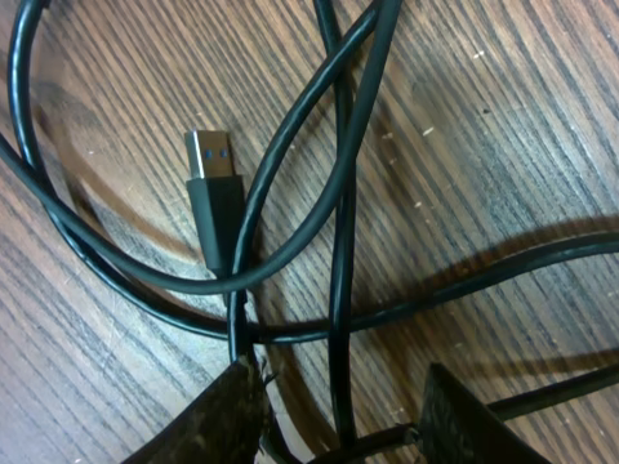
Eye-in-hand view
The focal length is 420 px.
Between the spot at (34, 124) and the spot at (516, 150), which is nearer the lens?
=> the spot at (516, 150)
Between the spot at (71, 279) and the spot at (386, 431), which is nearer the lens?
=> the spot at (386, 431)
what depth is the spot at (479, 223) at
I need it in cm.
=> 10.9 cm
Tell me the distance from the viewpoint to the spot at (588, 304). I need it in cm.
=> 10.5 cm
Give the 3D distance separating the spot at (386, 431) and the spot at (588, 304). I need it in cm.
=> 6.7 cm
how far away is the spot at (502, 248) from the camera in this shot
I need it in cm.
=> 10.9 cm
